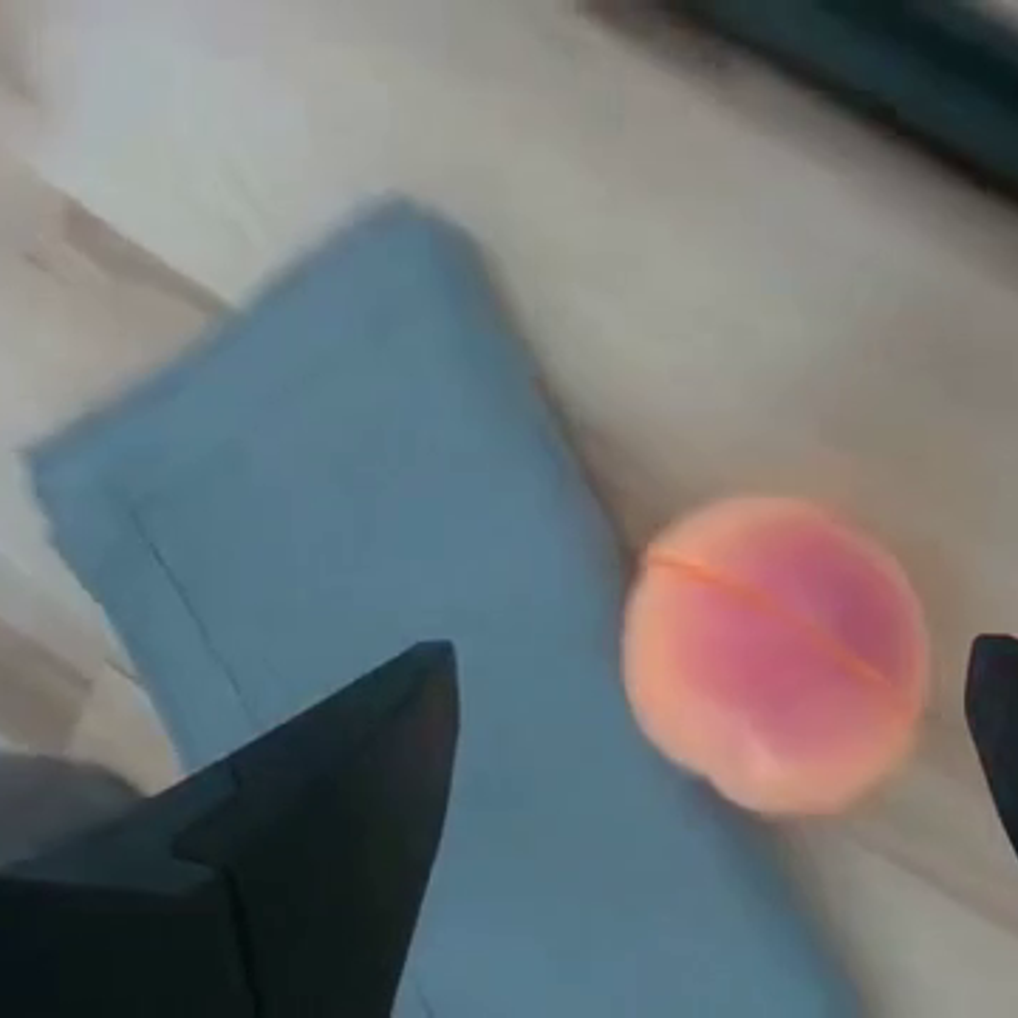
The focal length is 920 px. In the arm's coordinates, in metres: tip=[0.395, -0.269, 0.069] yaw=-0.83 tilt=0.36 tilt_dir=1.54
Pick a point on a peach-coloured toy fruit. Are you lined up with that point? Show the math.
Peach-coloured toy fruit: pixel (773, 612)
Spot straight below the gripper: (753, 608)
Error right in the image ≈ 0.004 m
Error up in the image ≈ -0.001 m
Image right, in the arm's axes = (cos(yaw), sin(yaw)) = (cos(-0.83), sin(-0.83)) = (0.675, -0.738)
Image up, in the arm's axes = (-sin(yaw), cos(yaw)) = (0.738, 0.675)
Move = error right · image right + error up · image up = 0.004 · (0.675, -0.738) + (-0.001) · (0.738, 0.675) = (0.002, -0.004) m
Target = tip + move = (0.395, -0.269) + (0.002, -0.004) = (0.397, -0.273) m
Length of the move = √(0.002² + (-0.004)²) = 0.004 m
Lined up (within 0.02 m)? 0.004 < 0.02, so yes
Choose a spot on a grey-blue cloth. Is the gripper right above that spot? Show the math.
Grey-blue cloth: pixel (320, 504)
Spot straight below the gripper: (753, 608)
Error right in the image ≈ -0.092 m
Error up in the image ≈ 0.011 m
Image right, in the arm's axes = (cos(yaw), sin(yaw)) = (cos(-0.83), sin(-0.83)) = (0.675, -0.738)
Image up, in the arm's axes = (-sin(yaw), cos(yaw)) = (0.738, 0.675)
Move = error right · image right + error up · image up = -0.092 · (0.675, -0.738) + 0.011 · (0.738, 0.675) = (-0.054, 0.075) m
Target = tip + move = (0.395, -0.269) + (-0.054, 0.075) = (0.341, -0.194) m
Length of the move = √((-0.054)² + 0.075²) = 0.092 m
Lined up (within 0.02 m)? 0.092 ≥ 0.02, so no
